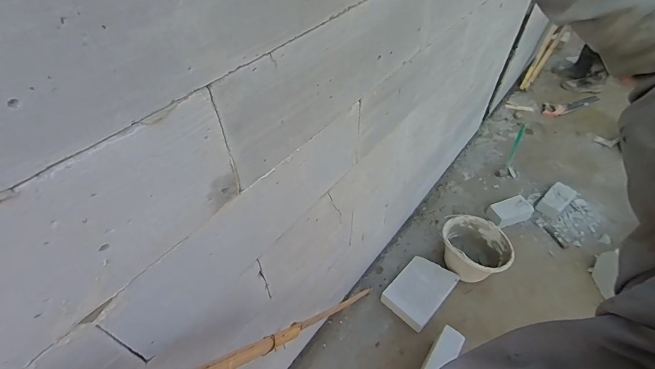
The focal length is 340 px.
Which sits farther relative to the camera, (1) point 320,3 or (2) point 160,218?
(1) point 320,3

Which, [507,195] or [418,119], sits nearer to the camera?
[418,119]

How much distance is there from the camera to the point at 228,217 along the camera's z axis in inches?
22.45

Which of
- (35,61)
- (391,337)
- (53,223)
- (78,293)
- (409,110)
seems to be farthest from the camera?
(391,337)

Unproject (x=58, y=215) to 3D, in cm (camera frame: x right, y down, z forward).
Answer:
(-27.0, 3.1, 34.3)

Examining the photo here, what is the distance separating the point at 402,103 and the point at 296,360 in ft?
3.467

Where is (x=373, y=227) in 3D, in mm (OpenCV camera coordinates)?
(177, 167, 1314)

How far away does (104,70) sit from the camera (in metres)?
0.315

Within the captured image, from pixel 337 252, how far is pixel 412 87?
56.2 cm

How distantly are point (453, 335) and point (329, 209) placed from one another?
73.6cm

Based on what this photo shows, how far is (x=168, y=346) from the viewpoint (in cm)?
60.5

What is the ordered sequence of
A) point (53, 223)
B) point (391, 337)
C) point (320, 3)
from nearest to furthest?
point (53, 223) < point (320, 3) < point (391, 337)

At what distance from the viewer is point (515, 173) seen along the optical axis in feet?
6.635

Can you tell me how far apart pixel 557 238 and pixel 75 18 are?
6.642ft

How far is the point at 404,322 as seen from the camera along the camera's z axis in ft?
4.728

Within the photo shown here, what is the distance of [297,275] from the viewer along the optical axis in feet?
3.063

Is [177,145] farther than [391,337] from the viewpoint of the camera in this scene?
No

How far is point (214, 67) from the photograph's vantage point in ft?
1.330

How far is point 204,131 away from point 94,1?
183mm

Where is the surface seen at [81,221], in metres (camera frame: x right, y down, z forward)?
(-0.263, 0.040, 0.365)

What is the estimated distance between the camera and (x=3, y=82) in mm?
263

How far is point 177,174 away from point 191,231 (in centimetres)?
11.4

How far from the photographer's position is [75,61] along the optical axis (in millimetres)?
293
